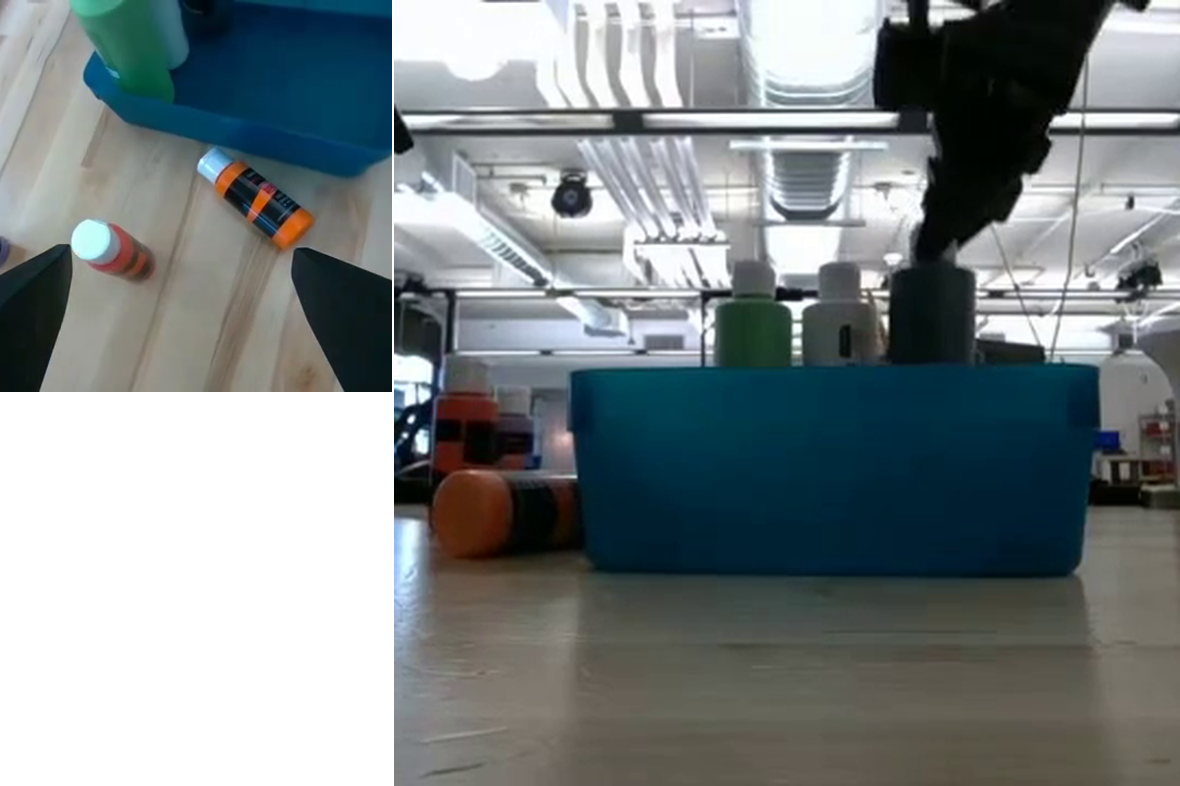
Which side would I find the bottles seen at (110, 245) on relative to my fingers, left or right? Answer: Left
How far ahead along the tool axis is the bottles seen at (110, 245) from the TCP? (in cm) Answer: Approximately 10.2 centimetres
